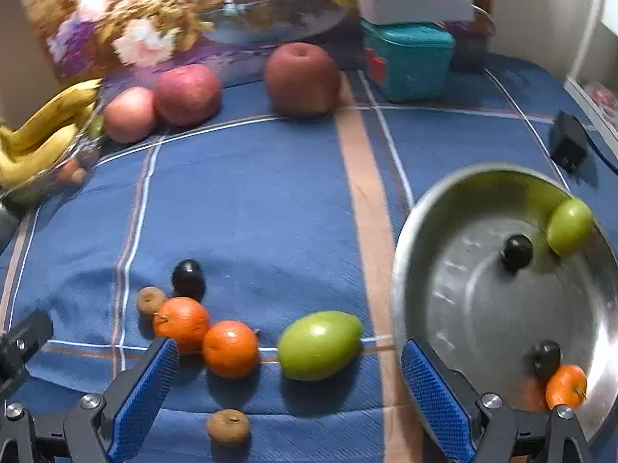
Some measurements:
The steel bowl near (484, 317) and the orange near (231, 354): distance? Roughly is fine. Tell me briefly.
As the crow flies, the steel bowl near (484, 317) to the orange near (231, 354) is 0.18 metres.
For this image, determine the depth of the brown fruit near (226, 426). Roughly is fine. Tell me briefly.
The brown fruit near (226, 426) lies at roughly 0.16 metres from the camera.
